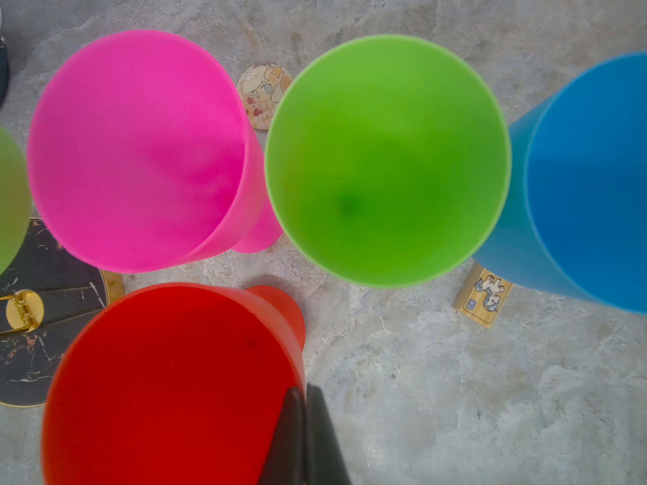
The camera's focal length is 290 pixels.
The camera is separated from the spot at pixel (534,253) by 4.2 inches.
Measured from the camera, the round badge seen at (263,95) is 10.3 inches away.
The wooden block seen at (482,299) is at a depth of 10.0 inches.
